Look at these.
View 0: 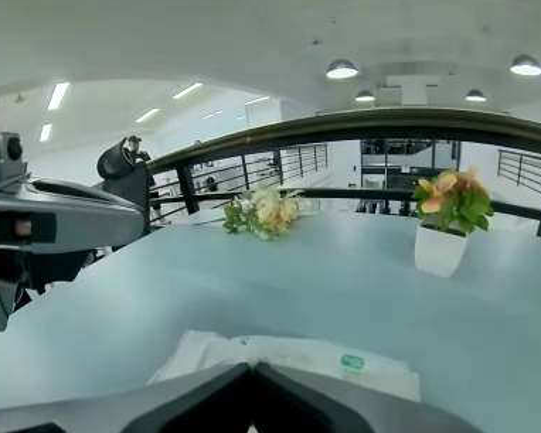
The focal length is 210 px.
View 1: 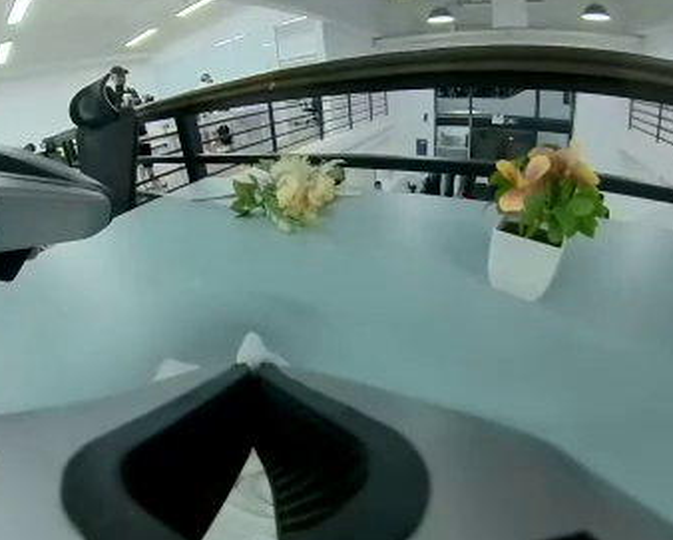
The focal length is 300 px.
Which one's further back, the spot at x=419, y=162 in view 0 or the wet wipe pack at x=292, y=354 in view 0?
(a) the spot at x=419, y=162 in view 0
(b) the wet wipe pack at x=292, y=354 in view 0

a

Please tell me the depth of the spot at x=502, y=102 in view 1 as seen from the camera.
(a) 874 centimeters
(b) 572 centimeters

b

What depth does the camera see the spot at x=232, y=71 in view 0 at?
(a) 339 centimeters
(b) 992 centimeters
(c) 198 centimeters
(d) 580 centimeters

a

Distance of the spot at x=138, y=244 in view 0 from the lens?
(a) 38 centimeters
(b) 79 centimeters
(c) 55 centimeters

c

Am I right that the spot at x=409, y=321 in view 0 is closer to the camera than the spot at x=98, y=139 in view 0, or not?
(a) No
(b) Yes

b

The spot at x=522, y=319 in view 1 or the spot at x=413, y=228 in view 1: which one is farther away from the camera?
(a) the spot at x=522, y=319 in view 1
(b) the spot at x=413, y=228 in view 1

b

